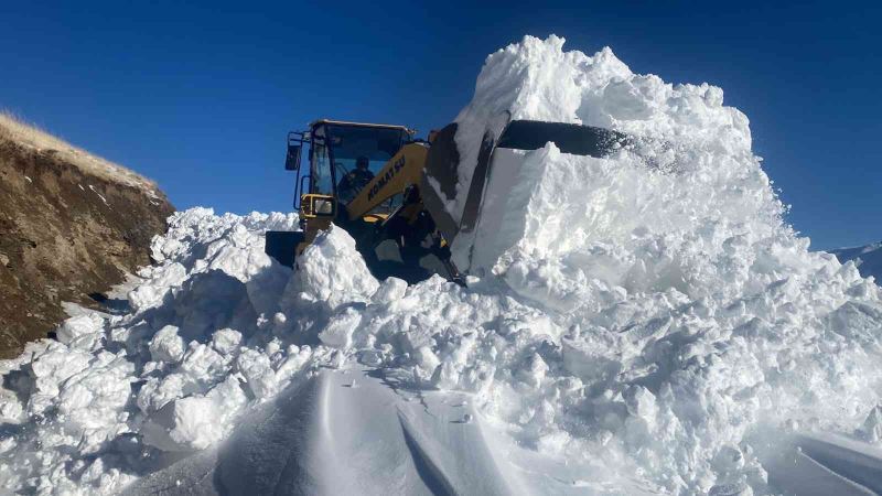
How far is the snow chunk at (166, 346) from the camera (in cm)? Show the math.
Opposite edges: (167, 325), (166, 362)
True span ≈ 30.7 cm
Span in pixels = √((167 − 166)² + (362 − 325)²) = 37 px
Focal length ≈ 650 px
Depth = focal length × true span ÷ span in pixels = 650 × 30.7 ÷ 37 = 539.3 cm
